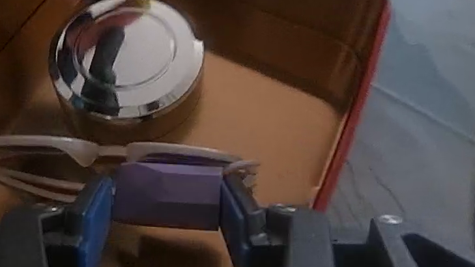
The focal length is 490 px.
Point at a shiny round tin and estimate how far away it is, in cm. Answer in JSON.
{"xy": [127, 64], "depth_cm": 22.5}
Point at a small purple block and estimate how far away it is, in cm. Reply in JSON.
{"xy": [168, 195], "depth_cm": 14.4}
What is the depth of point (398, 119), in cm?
23.6
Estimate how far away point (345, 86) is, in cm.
24.1
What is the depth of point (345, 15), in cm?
23.6
